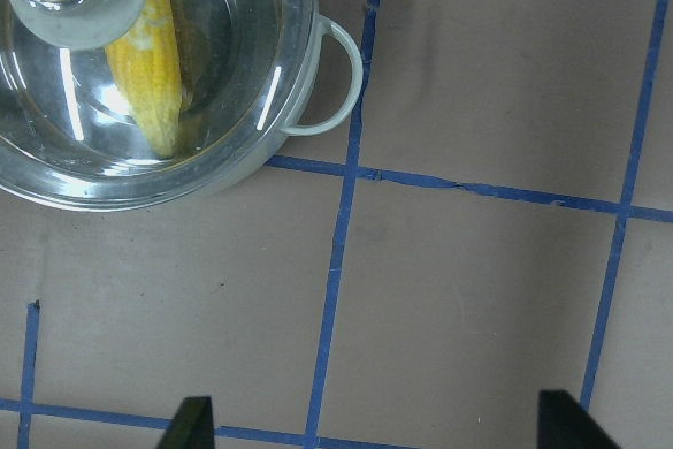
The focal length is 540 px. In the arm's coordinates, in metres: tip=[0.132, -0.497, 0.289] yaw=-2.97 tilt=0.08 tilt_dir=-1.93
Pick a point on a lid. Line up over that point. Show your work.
Lid: pixel (214, 39)
Where the gripper would land: (334, 265)
Gap right in the image ~ -0.085 m
Gap up in the image ~ 0.176 m
Image right, in the arm's axes = (cos(yaw), sin(yaw)) = (cos(-2.97), sin(-2.97)) = (-0.985, -0.171)
Image up, in the arm's axes = (-sin(yaw), cos(yaw)) = (0.171, -0.985)
Move = gap right * image right + gap up * image up = -0.085 * (-0.985, -0.171) + 0.176 * (0.171, -0.985) = (0.114, -0.159) m
Target = tip + move = (0.132, -0.497) + (0.114, -0.159) = (0.246, -0.656) m
Distance to move = sqrt(0.114**2 + (-0.159)**2) = 0.196 m
Already lined up (within 0.02 m)? 0.196 >= 0.02, so no
